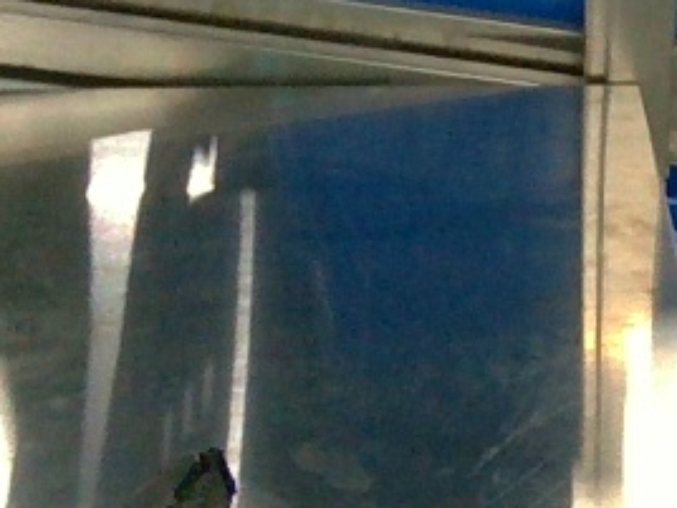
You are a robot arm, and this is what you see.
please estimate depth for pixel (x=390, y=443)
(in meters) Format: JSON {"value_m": 0.410}
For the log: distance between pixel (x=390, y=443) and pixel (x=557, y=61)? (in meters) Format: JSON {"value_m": 0.443}
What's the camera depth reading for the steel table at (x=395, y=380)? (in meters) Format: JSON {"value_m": 0.445}
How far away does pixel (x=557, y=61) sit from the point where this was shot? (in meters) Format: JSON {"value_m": 0.762}
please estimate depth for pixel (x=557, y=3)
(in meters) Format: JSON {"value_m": 0.785}
